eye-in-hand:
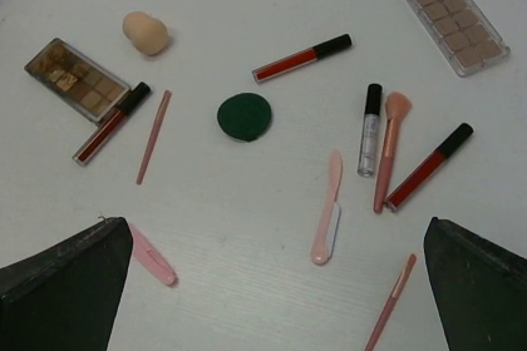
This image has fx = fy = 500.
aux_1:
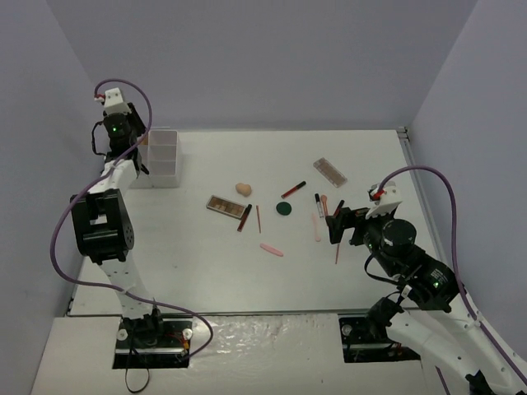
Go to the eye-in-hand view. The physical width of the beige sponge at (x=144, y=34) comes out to 3.8 cm.
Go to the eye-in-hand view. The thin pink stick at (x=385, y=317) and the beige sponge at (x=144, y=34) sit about 35.4 cm from each other.
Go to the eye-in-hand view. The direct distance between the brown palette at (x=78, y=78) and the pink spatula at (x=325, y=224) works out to 30.7 cm.
